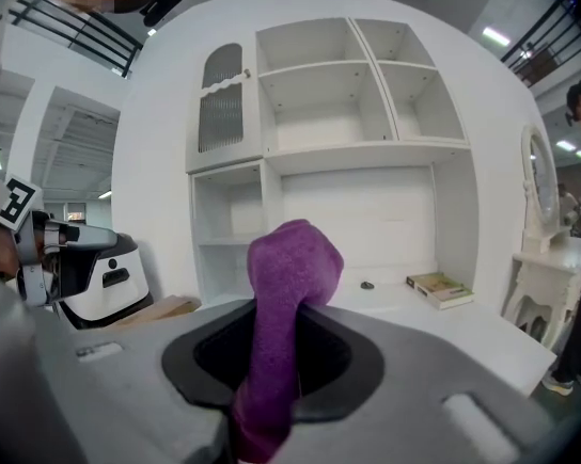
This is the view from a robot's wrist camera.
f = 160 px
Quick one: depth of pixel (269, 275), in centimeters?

10.0

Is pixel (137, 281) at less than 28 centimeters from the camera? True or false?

False

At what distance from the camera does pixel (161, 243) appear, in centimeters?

85.9

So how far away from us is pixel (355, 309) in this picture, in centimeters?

47.6

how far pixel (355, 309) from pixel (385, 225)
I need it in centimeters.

36.9

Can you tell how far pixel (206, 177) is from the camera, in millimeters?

505

